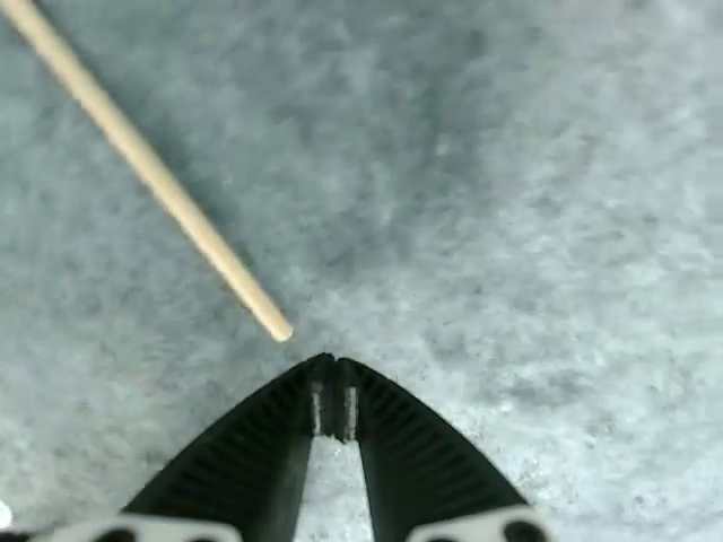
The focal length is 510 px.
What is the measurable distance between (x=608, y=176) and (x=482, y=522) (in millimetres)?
97

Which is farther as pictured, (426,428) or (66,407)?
(66,407)

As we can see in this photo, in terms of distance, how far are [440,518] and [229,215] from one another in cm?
9.0

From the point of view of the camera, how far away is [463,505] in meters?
0.082

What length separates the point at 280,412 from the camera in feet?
0.344

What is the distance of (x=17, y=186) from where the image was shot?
0.423 ft

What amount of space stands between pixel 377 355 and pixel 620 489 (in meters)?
0.096

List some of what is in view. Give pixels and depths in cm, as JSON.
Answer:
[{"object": "lone wooden chopstick", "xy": [148, 169], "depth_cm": 12.7}]

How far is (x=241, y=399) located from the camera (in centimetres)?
15.3

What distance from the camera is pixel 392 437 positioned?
0.328 ft

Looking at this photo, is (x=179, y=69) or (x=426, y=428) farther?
(x=179, y=69)

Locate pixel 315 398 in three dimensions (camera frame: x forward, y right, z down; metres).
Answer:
(0.112, -0.013, 0.028)

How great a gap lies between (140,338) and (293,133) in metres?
0.073

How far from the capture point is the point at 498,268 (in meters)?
0.142

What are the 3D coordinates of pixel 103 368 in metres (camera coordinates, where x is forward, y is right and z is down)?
(0.148, -0.079, 0.028)

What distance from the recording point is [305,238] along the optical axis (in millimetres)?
137

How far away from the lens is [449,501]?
83mm

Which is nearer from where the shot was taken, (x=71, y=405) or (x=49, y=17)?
(x=49, y=17)
